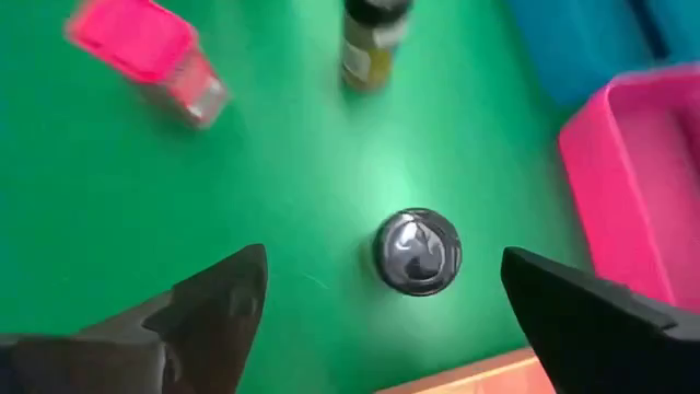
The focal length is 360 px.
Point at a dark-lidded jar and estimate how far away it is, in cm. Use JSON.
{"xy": [417, 252], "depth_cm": 17.2}
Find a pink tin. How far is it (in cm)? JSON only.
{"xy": [148, 49], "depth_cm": 21.3}
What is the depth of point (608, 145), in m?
0.246
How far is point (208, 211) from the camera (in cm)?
28.0
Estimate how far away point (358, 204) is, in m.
0.288
